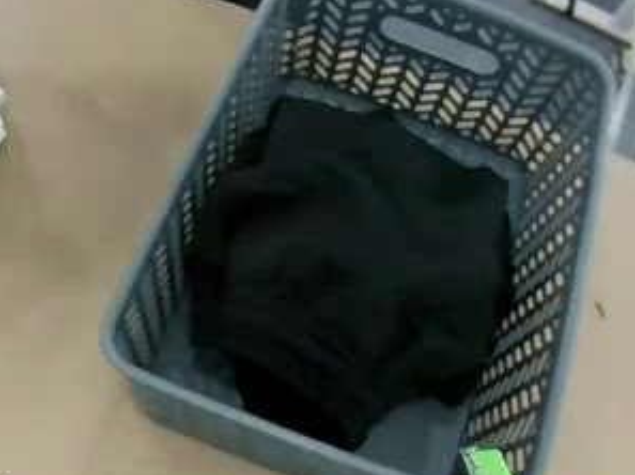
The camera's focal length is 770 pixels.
(1) Which one is closer to the lens, the spot at (375, 247) or the spot at (601, 409), in this image?
Solution: spot at (375, 247)
(2) Which one is closer to the lens, the spot at (253, 257) or the spot at (616, 266), in this image?
Solution: spot at (253, 257)
(3) Which one is closer to the lens, the spot at (155, 465) or the spot at (103, 105), in this image?
Solution: spot at (155, 465)
